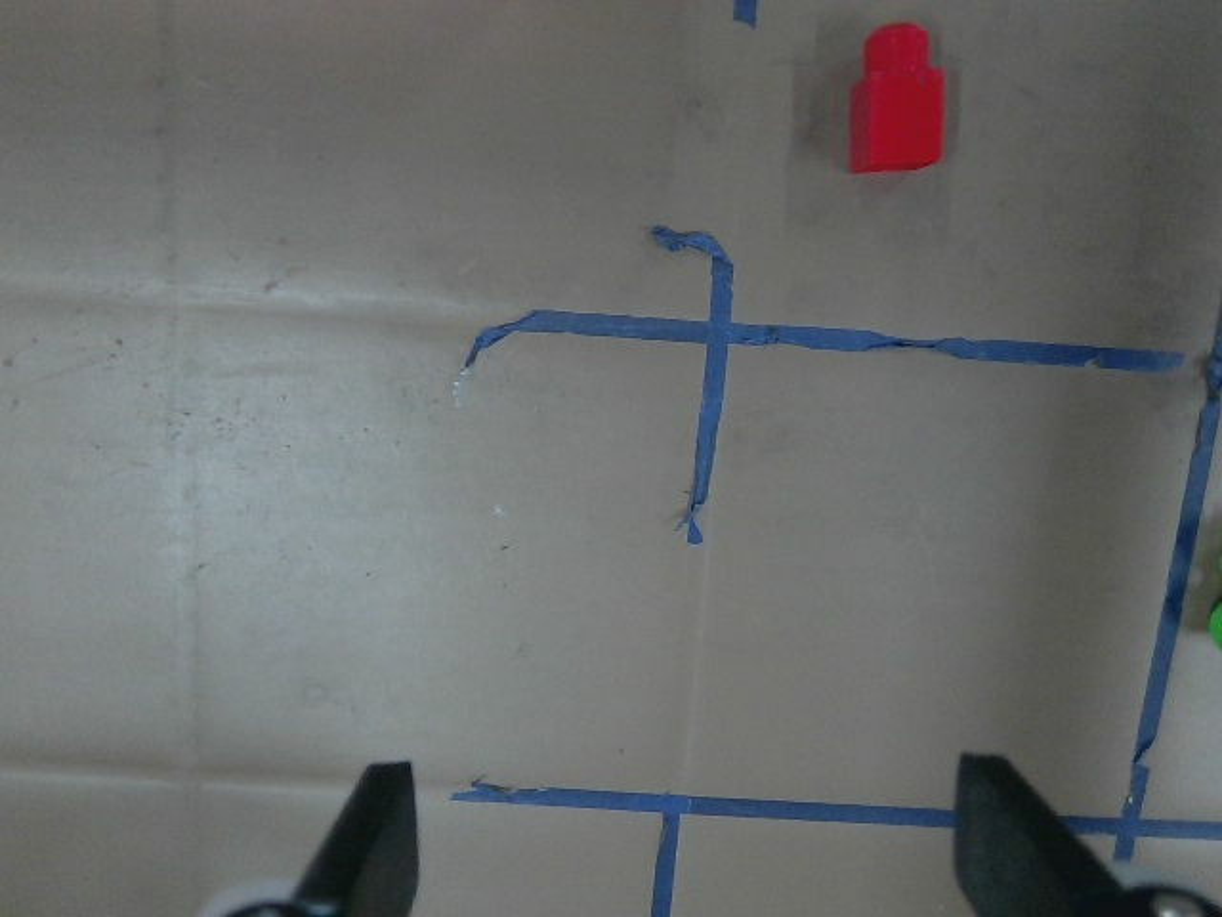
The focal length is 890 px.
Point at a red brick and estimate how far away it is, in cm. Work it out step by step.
Pixel: (894, 100)
Edge pixels: (850, 98), (946, 98)
Size in the image = 946 - 850 = 96 px
True size ≈ 3.9 cm
Distance = focal length · true size / size in the image = 890 · 3.9 / 96 = 36.2 cm
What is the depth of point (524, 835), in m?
0.465
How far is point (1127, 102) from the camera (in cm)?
39.8
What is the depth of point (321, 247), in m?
0.408
